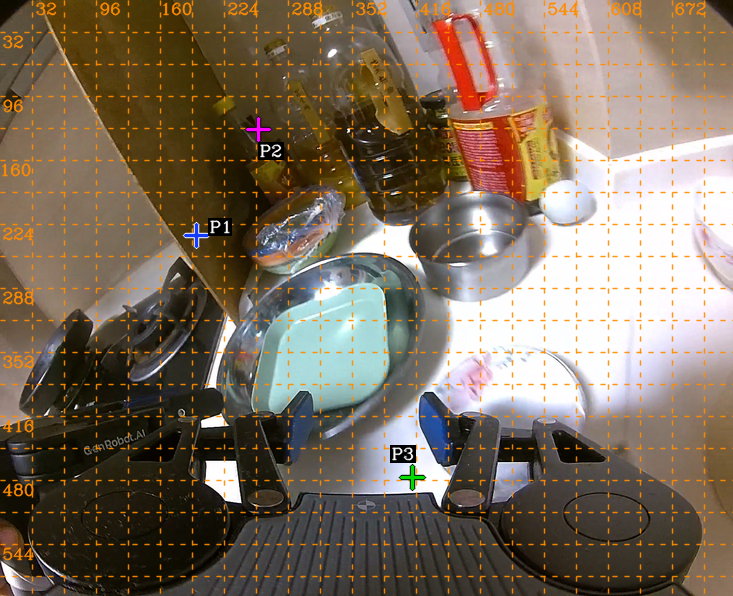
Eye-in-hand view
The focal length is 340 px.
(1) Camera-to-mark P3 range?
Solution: 21.7 centimeters
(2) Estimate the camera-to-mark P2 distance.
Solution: 45.5 centimeters
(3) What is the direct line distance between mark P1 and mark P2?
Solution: 21.2 centimeters
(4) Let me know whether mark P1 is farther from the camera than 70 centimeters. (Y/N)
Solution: N
